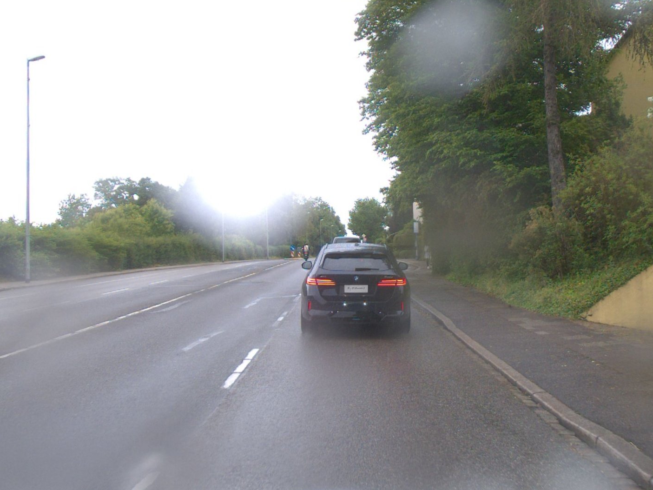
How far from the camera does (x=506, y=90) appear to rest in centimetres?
1887

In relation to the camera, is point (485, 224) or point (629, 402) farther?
point (485, 224)

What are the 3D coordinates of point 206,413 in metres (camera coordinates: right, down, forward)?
(-1.09, 1.46, 6.92)

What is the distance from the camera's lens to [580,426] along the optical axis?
612 centimetres

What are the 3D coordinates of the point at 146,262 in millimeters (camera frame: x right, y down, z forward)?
(-13985, 1316, 59171)

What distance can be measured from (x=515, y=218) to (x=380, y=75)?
781 centimetres

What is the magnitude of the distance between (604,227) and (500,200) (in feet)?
12.1

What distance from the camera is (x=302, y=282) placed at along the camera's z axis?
11811 millimetres

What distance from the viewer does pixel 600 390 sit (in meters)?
7.37

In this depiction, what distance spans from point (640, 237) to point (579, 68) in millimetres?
7848

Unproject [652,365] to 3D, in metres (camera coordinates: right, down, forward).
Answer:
(3.77, 1.33, 8.52)

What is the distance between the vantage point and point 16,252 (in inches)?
1487

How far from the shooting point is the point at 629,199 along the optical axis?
1544 centimetres

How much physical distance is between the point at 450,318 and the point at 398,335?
294 cm

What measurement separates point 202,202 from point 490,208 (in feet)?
184

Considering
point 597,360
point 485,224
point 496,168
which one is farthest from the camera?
point 485,224

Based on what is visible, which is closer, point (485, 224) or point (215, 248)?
point (485, 224)

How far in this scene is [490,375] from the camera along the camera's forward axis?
879 cm

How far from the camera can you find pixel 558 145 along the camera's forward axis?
1785 centimetres

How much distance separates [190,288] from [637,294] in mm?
16044

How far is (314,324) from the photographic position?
11795 millimetres

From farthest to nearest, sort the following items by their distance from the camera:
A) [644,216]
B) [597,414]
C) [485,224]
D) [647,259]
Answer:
1. [485,224]
2. [644,216]
3. [647,259]
4. [597,414]
